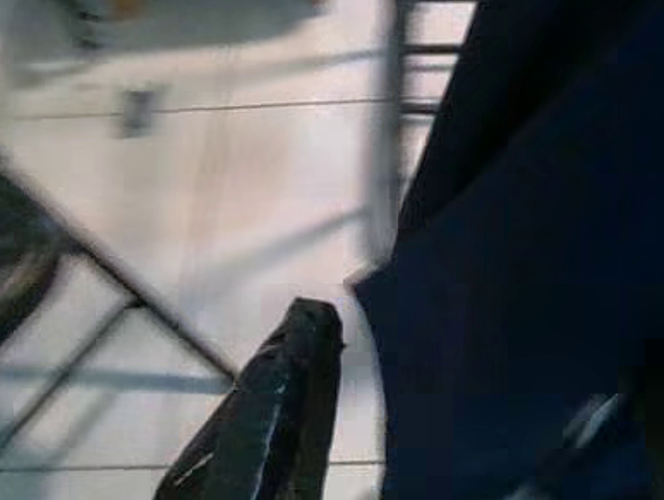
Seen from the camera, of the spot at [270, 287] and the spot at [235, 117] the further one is the spot at [235, 117].
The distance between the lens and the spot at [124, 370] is 34.6 inches.
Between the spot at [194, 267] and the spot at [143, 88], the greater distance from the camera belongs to the spot at [143, 88].
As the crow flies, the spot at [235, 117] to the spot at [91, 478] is 21.0 inches.
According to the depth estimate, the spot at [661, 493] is 3.1 inches from the camera.
